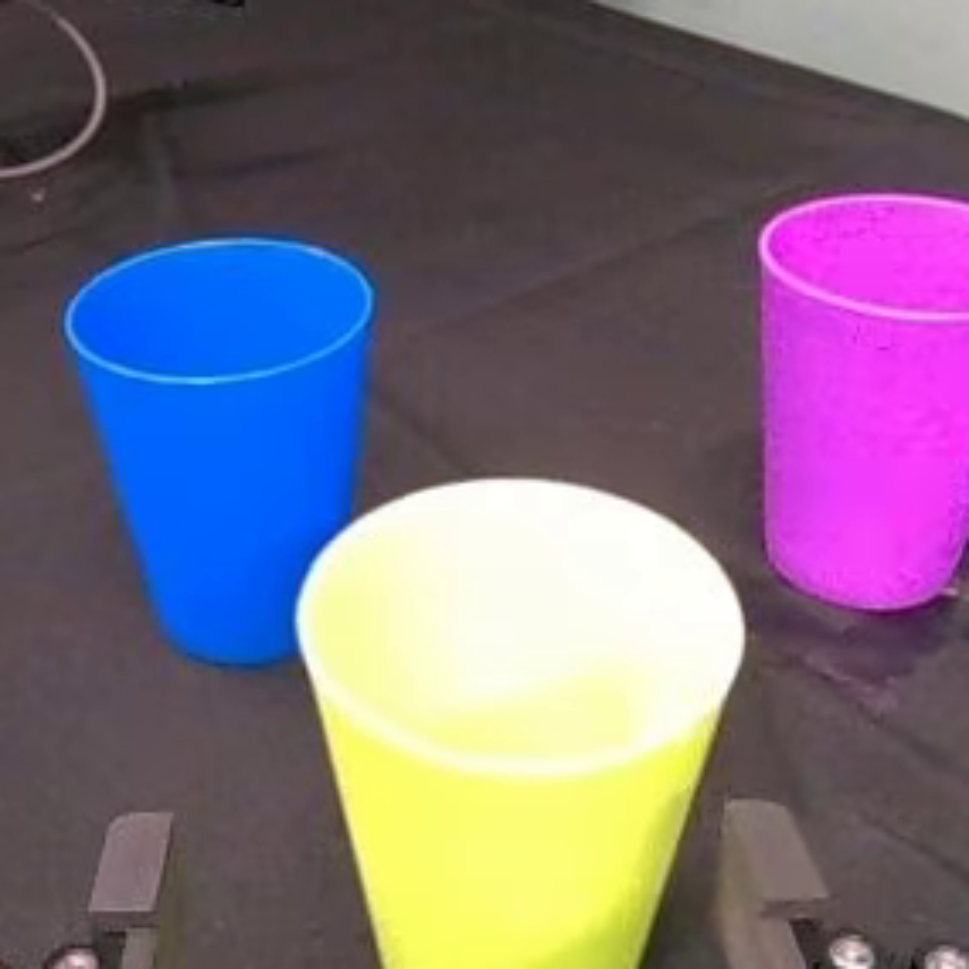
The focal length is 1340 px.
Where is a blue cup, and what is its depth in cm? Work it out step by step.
Position in the image: (263, 334)
Edge pixels: (219, 239), (219, 661)
Size in pixels = 661 − 239 = 422 px
Physical size ≈ 9.5 cm
Depth = focal length × physical size ÷ size in pixels = 1340 × 9.5 ÷ 422 = 30.2 cm
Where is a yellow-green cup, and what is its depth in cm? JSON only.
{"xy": [521, 644], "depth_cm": 22.6}
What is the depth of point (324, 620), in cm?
20.2
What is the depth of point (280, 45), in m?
0.696
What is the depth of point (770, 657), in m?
0.301
